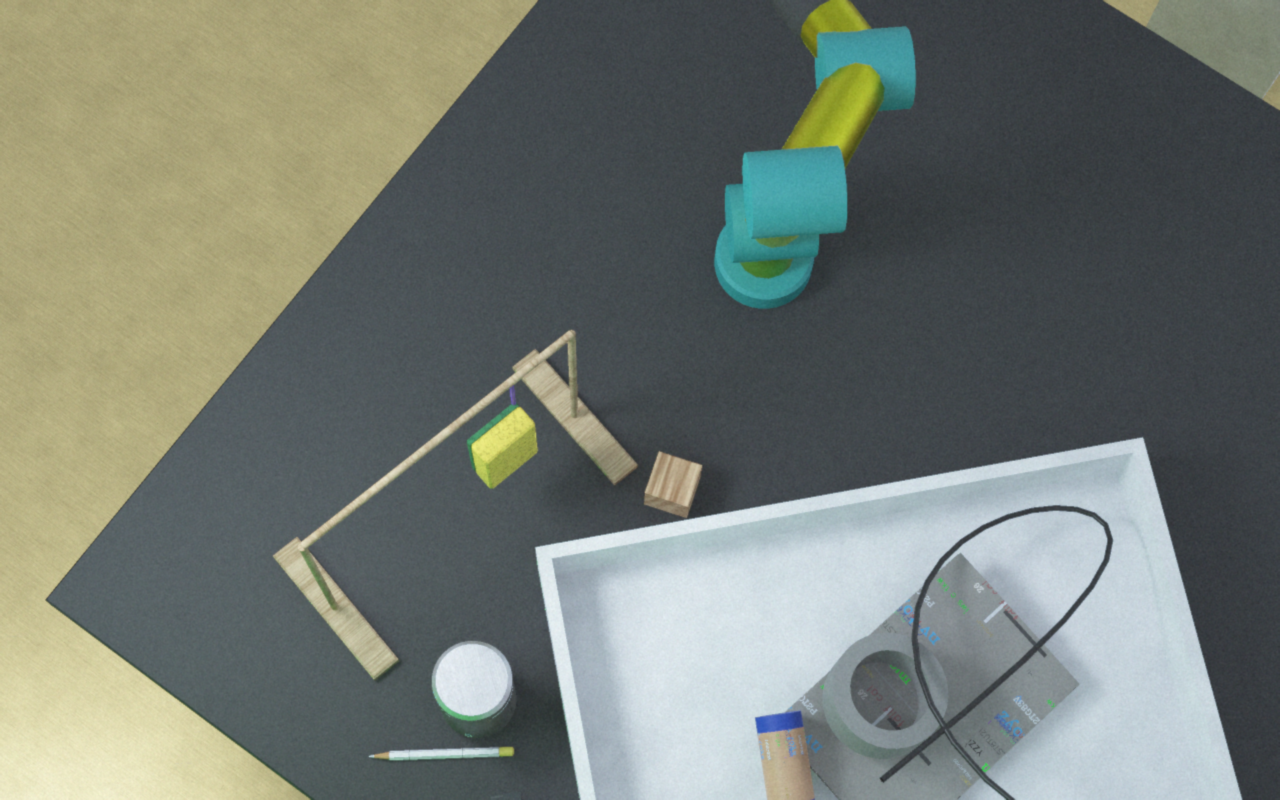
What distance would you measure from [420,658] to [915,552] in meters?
0.498

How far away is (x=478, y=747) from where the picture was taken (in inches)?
81.38

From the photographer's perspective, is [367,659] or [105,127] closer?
[367,659]

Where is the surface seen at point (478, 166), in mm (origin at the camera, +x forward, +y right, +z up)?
(2253, -169, 245)

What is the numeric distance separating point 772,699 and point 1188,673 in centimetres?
39.5

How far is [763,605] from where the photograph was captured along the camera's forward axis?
2.111 meters

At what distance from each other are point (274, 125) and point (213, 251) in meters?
0.204

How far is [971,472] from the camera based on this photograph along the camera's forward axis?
6.830 ft

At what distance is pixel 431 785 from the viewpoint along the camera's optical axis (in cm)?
205.5

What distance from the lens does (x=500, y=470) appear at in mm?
2008

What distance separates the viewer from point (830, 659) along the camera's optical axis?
2096 millimetres

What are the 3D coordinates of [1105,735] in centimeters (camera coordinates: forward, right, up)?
(207.8, 45.0, -32.4)

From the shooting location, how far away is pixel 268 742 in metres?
2.065

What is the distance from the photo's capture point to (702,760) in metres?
2.064

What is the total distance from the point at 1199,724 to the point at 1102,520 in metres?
0.214

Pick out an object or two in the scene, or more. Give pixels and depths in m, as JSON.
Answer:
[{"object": "cube", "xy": [672, 484], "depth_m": 2.104}, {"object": "pencil", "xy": [446, 753], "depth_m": 2.057}]

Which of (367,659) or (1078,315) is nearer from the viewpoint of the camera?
(367,659)
